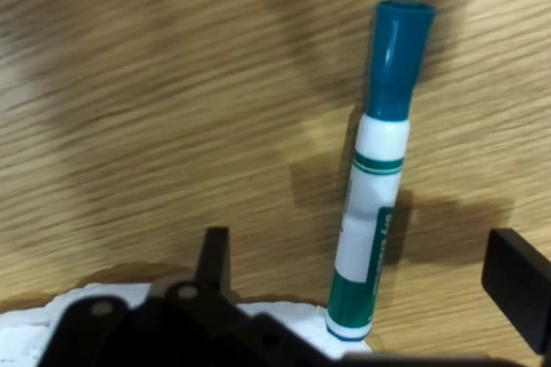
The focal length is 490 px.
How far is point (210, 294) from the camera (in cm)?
11.6
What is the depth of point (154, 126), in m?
0.17
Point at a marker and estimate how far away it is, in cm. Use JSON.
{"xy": [403, 16], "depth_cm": 13.7}
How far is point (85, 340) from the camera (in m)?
0.10
